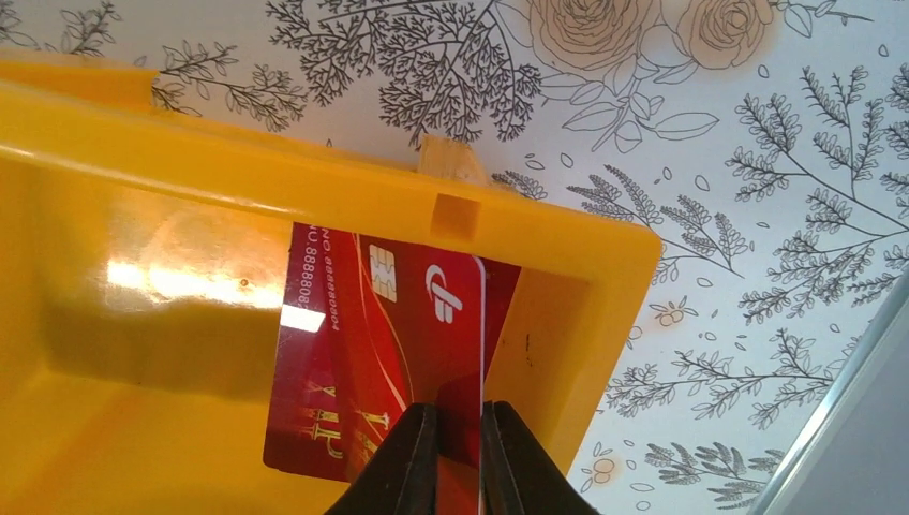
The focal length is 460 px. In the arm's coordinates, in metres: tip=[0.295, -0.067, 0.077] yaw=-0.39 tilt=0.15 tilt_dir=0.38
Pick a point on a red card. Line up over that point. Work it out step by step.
Red card: at (375, 354)
Where the gripper would land: (465, 425)
Error right in the picture ≈ -0.020 m
Error up in the picture ≈ 0.007 m
Picture right, in the arm's axes = (cos(yaw), sin(yaw)) = (cos(-0.39), sin(-0.39)) = (0.925, -0.380)
Picture up, in the arm's axes = (-sin(yaw), cos(yaw)) = (0.380, 0.925)
Move = error right × picture right + error up × picture up = -0.020 × (0.925, -0.380) + 0.007 × (0.380, 0.925) = (-0.016, 0.014) m
Target = tip + move = (0.295, -0.067) + (-0.016, 0.014) = (0.279, -0.053) m
Distance to move = √((-0.016)² + 0.014²) = 0.021 m
Lined up already (within 0.02 m)? 0.021 ≥ 0.02, so no
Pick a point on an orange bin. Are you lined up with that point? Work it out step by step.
Orange bin: at (161, 150)
Where the gripper would land: (465, 425)
Error right in the picture ≈ -0.044 m
Error up in the picture ≈ 0.058 m
Picture right, in the arm's axes = (cos(yaw), sin(yaw)) = (cos(-0.39), sin(-0.39)) = (0.925, -0.380)
Picture up, in the arm's axes = (-sin(yaw), cos(yaw)) = (0.380, 0.925)
Move = error right × picture right + error up × picture up = -0.044 × (0.925, -0.380) + 0.058 × (0.380, 0.925) = (-0.019, 0.070) m
Target = tip + move = (0.295, -0.067) + (-0.019, 0.070) = (0.276, 0.003) m
Distance to move = √((-0.019)² + 0.070²) = 0.073 m
Lined up (within 0.02 m)? 0.073 ≥ 0.02, so no
